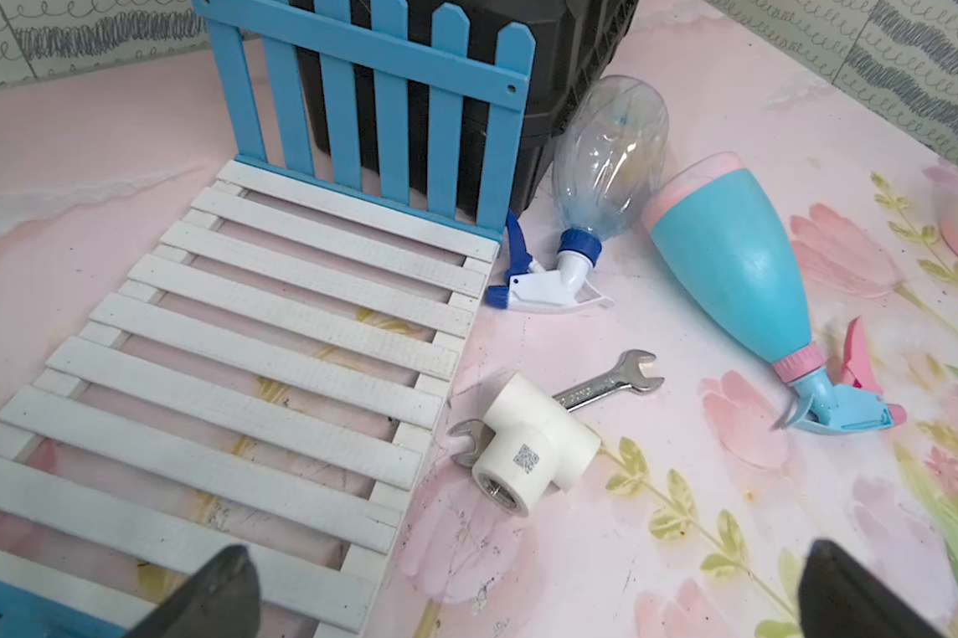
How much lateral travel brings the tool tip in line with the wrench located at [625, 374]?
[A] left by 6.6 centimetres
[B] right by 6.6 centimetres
B

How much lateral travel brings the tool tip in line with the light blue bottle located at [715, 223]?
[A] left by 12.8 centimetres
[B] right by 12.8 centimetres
B

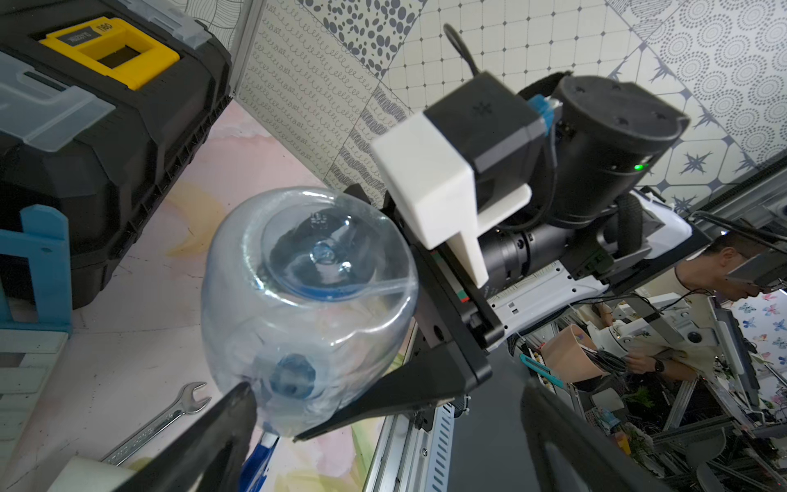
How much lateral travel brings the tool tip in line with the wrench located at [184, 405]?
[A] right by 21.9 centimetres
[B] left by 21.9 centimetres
B

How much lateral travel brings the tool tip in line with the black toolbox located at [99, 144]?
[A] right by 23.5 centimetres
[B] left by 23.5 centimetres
B

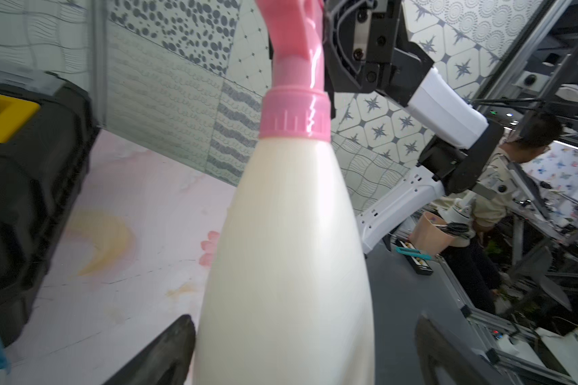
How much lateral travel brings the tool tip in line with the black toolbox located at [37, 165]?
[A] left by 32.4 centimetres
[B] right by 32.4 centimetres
A

